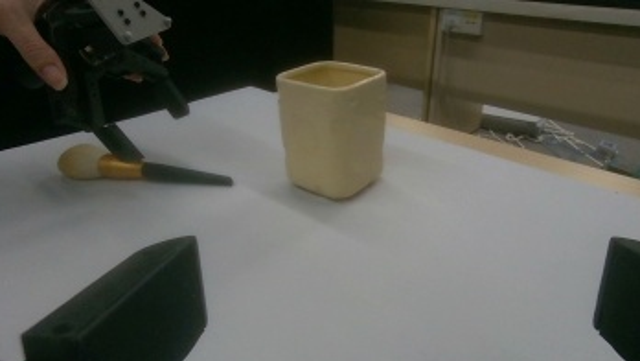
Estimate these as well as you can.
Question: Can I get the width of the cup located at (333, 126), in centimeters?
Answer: Looks like 9.4 cm.

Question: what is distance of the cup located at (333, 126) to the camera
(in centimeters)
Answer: Depth: 33.7 cm.

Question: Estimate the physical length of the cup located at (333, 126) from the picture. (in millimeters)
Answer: 137 mm or so.

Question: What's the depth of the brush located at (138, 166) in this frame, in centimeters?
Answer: Depth: 40.6 cm.

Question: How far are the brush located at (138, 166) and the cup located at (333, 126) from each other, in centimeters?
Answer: roughly 21.7 cm

